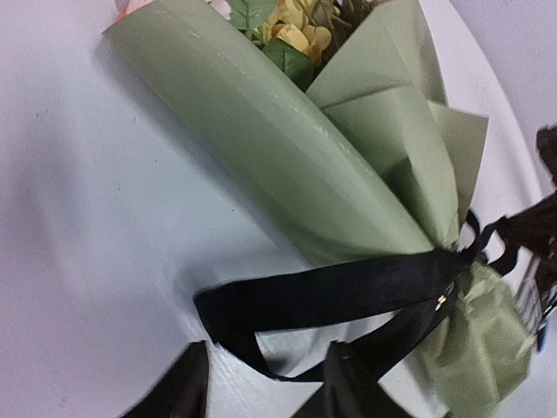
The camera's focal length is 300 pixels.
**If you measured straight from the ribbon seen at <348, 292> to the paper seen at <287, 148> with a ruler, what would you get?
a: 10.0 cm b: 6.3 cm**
b

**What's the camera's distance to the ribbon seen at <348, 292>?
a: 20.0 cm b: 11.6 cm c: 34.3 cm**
b

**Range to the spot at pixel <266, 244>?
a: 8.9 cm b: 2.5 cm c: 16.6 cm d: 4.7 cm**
c

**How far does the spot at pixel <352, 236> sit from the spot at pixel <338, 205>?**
1.6 cm

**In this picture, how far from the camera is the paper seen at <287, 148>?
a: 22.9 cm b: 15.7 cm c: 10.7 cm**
c

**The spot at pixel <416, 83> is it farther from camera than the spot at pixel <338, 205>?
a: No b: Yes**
b

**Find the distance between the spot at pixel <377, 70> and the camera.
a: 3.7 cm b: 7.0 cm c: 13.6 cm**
c

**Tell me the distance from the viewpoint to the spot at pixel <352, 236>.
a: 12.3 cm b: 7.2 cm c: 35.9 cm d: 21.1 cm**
a

